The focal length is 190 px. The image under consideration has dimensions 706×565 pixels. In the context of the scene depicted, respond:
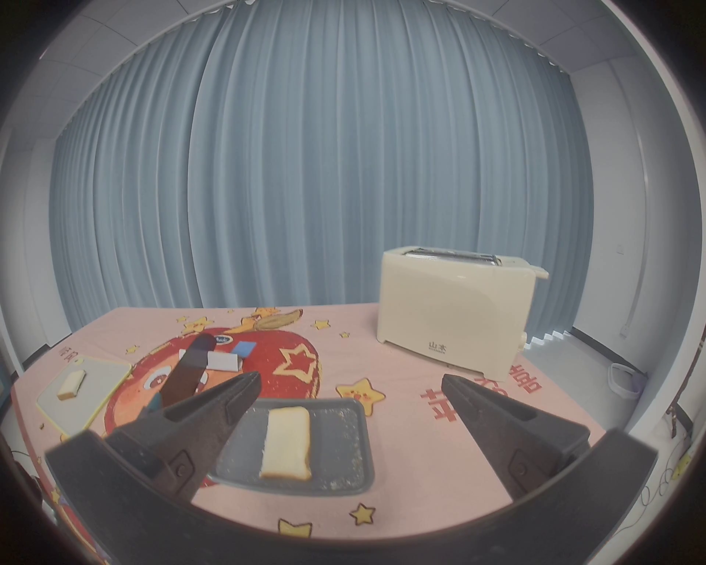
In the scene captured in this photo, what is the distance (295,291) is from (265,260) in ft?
0.73

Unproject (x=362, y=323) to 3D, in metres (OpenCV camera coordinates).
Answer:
(0.020, 0.085, 0.399)

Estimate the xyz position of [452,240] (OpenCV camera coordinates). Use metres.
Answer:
(0.548, -0.232, 0.966)

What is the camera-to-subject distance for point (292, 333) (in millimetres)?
361

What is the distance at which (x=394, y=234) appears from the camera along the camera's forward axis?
0.94 metres

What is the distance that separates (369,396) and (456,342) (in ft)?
0.45

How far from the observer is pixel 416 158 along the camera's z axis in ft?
2.74

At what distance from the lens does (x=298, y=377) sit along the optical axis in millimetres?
248

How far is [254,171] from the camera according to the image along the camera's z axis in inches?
31.58

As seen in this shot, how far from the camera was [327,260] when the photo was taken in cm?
94.6

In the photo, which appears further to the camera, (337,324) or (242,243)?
(242,243)

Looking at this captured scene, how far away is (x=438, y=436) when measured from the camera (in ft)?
0.51

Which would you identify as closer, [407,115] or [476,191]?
[407,115]

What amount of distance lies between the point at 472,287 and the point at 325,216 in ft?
2.61

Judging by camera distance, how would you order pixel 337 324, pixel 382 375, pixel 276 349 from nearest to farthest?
1. pixel 382 375
2. pixel 276 349
3. pixel 337 324

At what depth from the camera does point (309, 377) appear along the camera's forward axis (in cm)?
24.8

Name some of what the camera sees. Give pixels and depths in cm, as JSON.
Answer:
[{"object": "plate", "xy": [338, 448], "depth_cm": 14.9}]
